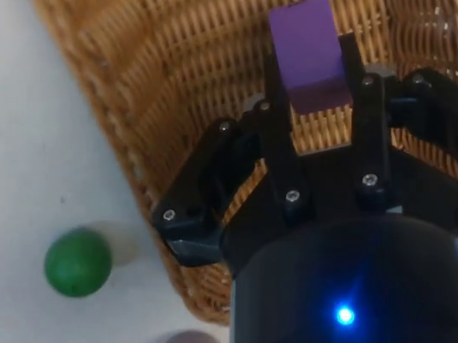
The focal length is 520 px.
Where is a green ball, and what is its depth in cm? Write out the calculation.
Pixel: (79, 261)
Edge pixels: (56, 240), (101, 285)
Apparent size = √((101 − 56)² + (285 − 240)²) = 64 px
True size ≈ 4.2 cm
Distance = focal length × true size / apparent size = 520 × 4.2 / 64 = 34.1 cm
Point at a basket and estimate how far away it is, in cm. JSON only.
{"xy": [155, 15], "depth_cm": 28.0}
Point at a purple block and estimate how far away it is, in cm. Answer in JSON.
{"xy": [305, 77], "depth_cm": 20.7}
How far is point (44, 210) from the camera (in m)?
0.36
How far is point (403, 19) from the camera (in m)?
0.29
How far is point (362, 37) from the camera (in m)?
0.30
